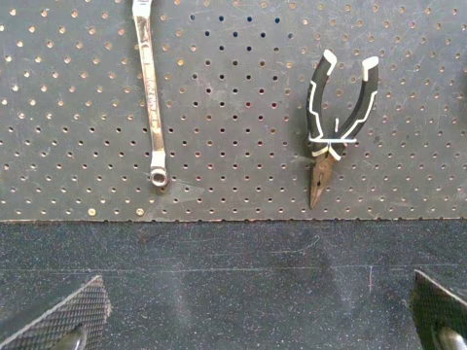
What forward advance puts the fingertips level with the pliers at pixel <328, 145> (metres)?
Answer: 0.217 metres
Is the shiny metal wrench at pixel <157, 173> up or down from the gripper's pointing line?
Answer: Down
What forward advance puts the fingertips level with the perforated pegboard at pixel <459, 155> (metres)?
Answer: 0.262 metres
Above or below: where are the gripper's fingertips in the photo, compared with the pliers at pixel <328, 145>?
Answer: Below
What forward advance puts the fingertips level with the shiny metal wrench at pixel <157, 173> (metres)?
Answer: 0.219 metres
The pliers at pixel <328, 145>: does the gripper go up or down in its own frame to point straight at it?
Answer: Down
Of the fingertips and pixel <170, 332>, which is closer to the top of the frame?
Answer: The fingertips
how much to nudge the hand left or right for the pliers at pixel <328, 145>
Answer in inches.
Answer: Right by 2.4 inches
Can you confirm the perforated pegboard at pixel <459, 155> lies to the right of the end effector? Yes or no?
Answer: Yes
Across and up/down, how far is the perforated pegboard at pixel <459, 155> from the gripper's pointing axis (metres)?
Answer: Right by 0.213 metres; down by 0.059 metres
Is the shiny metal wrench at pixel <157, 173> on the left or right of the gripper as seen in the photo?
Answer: Left
